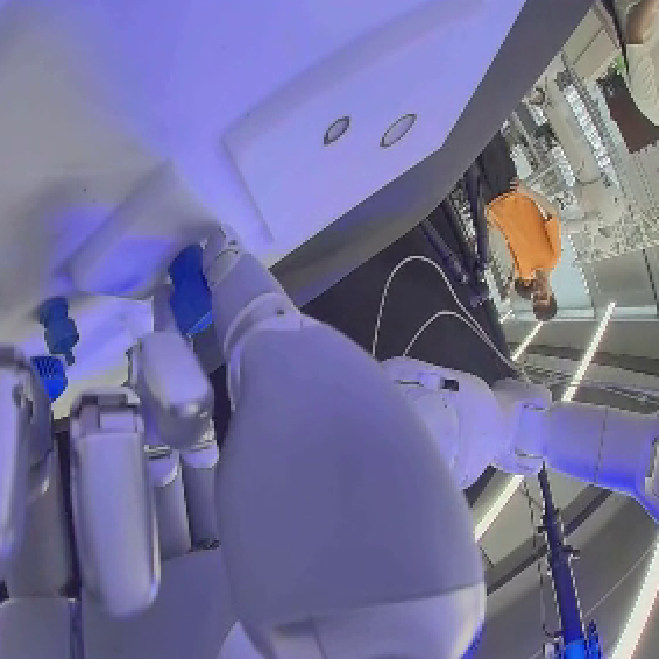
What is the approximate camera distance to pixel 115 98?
0.055 metres

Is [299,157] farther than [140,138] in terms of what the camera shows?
Yes

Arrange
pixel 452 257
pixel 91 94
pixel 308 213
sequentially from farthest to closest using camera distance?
pixel 452 257, pixel 308 213, pixel 91 94

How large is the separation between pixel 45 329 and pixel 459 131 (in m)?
0.340

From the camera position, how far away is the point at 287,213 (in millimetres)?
170

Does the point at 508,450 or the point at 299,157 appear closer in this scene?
the point at 299,157

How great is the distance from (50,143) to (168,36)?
0.034 metres

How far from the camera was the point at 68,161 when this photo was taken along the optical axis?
5.7 centimetres

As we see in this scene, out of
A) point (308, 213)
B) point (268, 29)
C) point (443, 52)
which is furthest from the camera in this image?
point (308, 213)

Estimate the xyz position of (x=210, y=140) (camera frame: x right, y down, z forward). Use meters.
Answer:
(-0.036, -0.050, 0.091)

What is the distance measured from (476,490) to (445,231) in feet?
3.559

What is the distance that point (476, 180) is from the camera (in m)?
0.654

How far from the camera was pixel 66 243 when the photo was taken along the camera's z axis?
0.076 meters

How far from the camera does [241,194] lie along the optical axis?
0.421 feet

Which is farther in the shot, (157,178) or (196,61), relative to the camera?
(157,178)

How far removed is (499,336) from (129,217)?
79.3cm

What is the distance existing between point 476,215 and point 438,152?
45.9 centimetres

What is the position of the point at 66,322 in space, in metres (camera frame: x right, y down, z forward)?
(-0.101, -0.004, 0.093)

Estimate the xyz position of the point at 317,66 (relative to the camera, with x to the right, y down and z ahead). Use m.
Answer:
(0.000, -0.071, 0.094)

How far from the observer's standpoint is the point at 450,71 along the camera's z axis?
0.470ft

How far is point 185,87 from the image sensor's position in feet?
0.222

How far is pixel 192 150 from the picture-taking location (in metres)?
0.089

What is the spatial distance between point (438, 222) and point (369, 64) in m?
0.728
